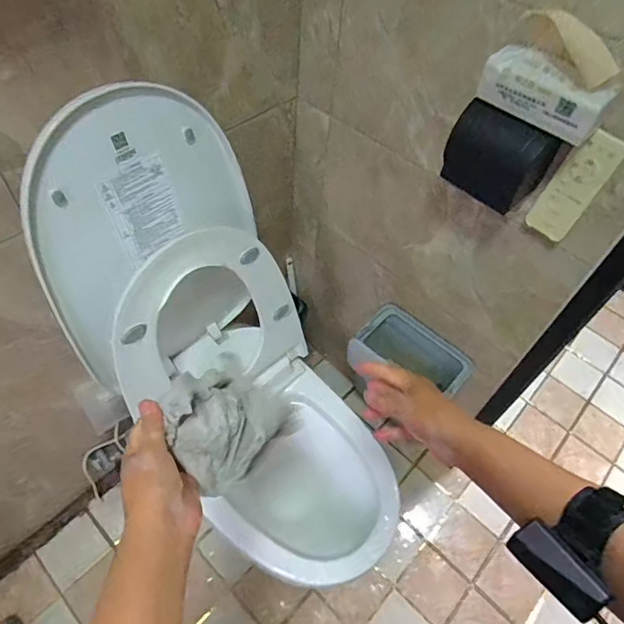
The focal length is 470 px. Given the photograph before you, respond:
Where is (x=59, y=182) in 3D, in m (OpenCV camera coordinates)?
(-0.343, -0.176, 0.637)

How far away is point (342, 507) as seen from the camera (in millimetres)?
1142

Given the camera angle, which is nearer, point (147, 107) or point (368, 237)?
point (147, 107)

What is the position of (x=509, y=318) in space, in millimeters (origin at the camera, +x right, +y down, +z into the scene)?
(395, 13, 936)

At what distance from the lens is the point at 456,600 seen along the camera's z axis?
1234 millimetres

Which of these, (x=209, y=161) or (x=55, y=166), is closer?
(x=55, y=166)

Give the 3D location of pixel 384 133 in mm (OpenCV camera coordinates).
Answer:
(141, -348, 911)

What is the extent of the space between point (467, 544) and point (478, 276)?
813 millimetres

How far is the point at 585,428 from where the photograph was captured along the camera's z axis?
1.501m

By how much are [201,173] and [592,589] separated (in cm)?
74.2

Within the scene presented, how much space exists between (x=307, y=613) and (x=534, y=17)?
1.309 meters

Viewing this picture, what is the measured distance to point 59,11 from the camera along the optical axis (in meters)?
0.610

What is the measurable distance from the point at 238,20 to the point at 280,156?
36.2 centimetres

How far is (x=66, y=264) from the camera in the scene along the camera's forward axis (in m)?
0.699

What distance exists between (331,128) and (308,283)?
0.515 meters

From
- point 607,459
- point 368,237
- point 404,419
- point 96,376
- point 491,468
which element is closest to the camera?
point 491,468

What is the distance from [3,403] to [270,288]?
1.875 ft

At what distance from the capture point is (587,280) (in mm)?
801

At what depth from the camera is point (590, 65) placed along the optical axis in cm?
54.8

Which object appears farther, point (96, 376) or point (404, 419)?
point (96, 376)

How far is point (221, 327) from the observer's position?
3.549ft

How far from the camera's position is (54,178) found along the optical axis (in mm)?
629

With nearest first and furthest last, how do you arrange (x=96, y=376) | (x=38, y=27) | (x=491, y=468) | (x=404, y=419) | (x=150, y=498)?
(x=150, y=498), (x=491, y=468), (x=404, y=419), (x=38, y=27), (x=96, y=376)
